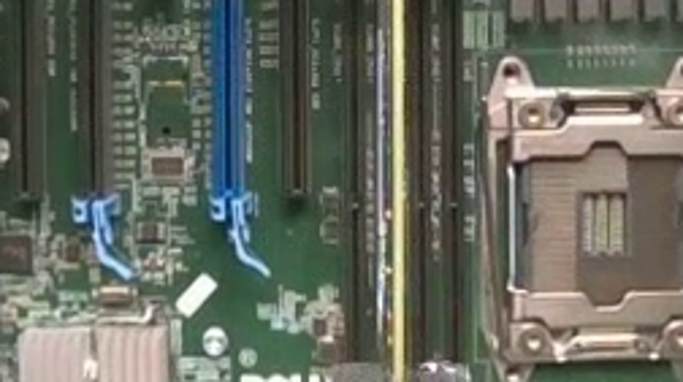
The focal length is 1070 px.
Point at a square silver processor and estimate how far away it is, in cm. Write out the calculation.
Pixel: (600, 242)
Opposite edges: (598, 88), (606, 358)
Apparent size = sqrt((606 - 598)^2 + (358 - 88)^2) = 270 px
Physical size ≈ 8.4 cm
Distance from the camera = focal length * physical size / apparent size = 1070 * 8.4 / 270 = 33.3 cm
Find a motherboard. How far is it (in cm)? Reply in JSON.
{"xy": [275, 120], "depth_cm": 33.1}
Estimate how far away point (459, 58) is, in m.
0.33
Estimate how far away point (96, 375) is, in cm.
32.1
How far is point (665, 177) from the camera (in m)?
0.33
